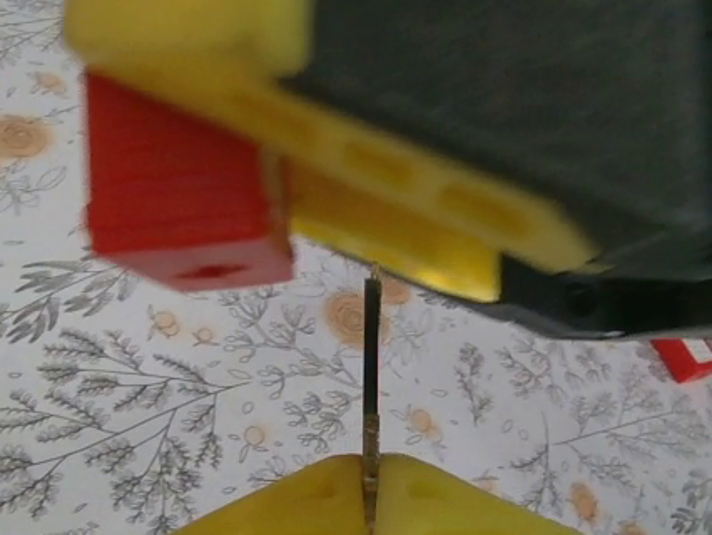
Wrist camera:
**Question:** Is the surface at (694, 330) less than 200 mm out from the lens? Return a boolean.
**Answer:** true

**Question:** Compare the surface at (575, 109) with the surface at (0, 325): which one is closer to the camera?
**Answer:** the surface at (575, 109)

**Question:** how far is it the surface at (575, 109) to the surface at (249, 350)
**Answer:** around 286 mm

